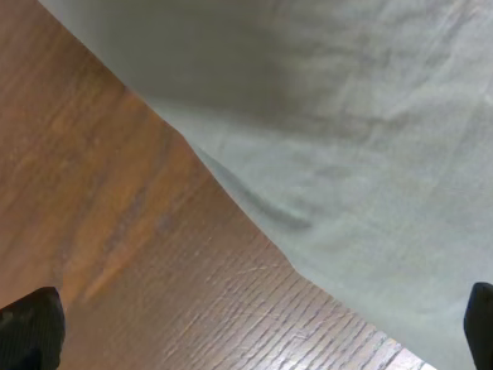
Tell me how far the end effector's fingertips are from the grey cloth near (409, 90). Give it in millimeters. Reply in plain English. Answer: The grey cloth near (409, 90) lies roughly 133mm from the fingertips.
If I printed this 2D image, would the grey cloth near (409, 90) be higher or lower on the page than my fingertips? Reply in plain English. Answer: The grey cloth near (409, 90) is higher in the 2D image.
